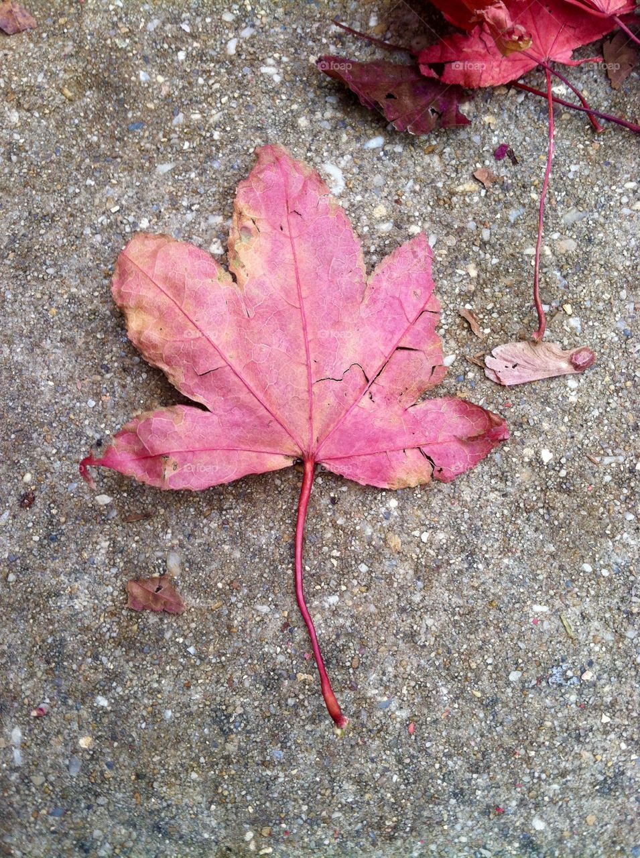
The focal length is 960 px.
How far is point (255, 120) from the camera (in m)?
0.24
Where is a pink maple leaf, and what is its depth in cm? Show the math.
Pixel: (291, 356)
Opposite edges: (137, 236), (445, 480)
Size in pixels = sqrt((445 - 137)^2 + (480 - 236)^2) = 393 px
True size: about 8.8 cm
Depth = focal length * true size / size in pixels = 960 * 8.8 / 393 = 21.5 cm
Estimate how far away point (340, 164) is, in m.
0.24
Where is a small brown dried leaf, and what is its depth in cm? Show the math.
Pixel: (155, 595)
Opposite edges: (127, 590), (183, 602)
Size in pixels = sqrt((183 - 127)^2 + (602 - 590)^2) = 57 px
True size: about 1.4 cm
Depth = focal length * true size / size in pixels = 960 * 1.4 / 57 = 23.6 cm
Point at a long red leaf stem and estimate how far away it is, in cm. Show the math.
Pixel: (541, 220)
Opposite edges: (535, 339), (548, 71)
Size in pixels = sqrt((548 - 535)^2 + (339 - 71)^2) = 268 px
True size: about 6.6 cm
Depth = focal length * true size / size in pixels = 960 * 6.6 / 268 = 23.6 cm
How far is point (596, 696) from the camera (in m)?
0.23
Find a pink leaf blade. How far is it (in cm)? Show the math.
Pixel: (296, 285)
Opposite edges: (281, 149), (309, 452)
Size in pixels = sqrt((309 - 281)^2 + (452 - 149)^2) = 304 px
True size: about 6.8 cm
Depth = focal length * true size / size in pixels = 960 * 6.8 / 304 = 21.5 cm
